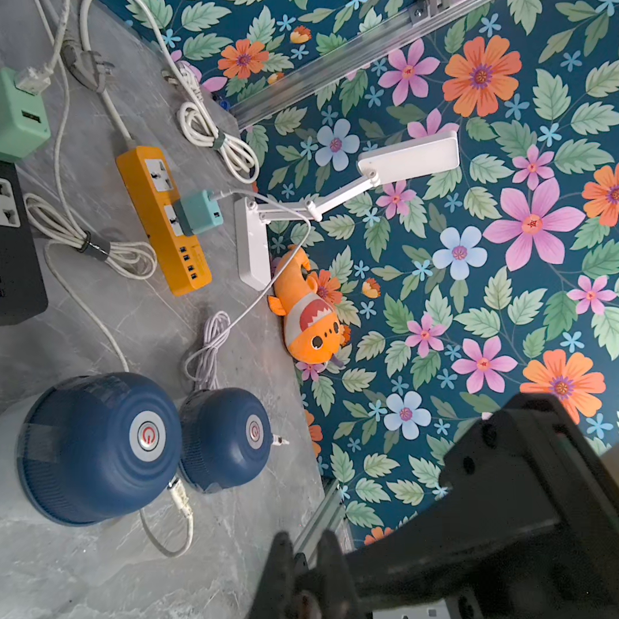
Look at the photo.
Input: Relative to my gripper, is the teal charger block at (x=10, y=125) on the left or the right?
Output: Left.
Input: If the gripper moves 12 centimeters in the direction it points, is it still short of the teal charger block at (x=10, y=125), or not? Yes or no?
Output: Yes.
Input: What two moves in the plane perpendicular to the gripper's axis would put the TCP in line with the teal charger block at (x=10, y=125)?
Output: 19.8 centimeters to the left, 8.7 centimeters up.
